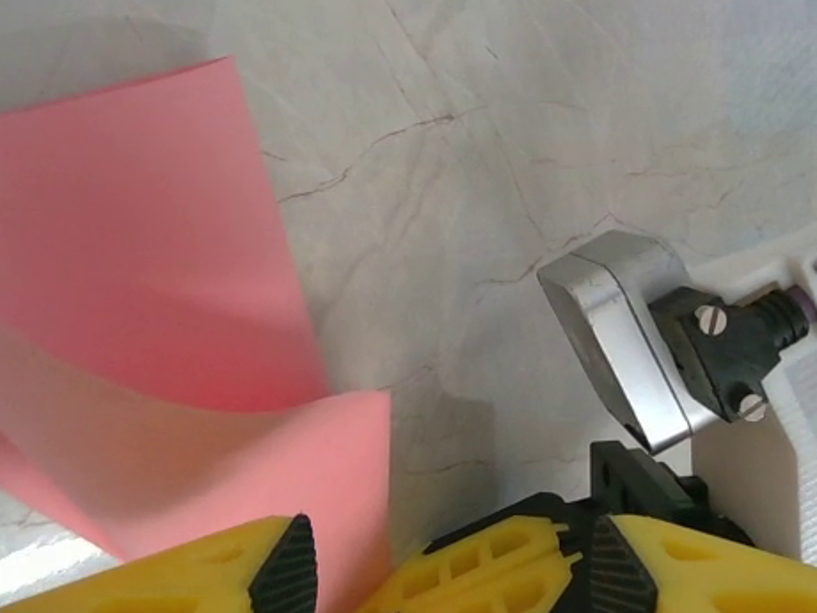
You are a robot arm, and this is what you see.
In this camera frame, is the paper at (x=103, y=347) above or below where the gripper is pointing, i.e. should it move up or down? -> up
Moving forward 1.4 cm along where it's aimed, does the hand stay short of the paper at (x=103, y=347)? Reply YES or NO. -> YES
Does the end effector have to travel left to line up with the paper at (x=103, y=347)? Reply YES or NO. -> YES
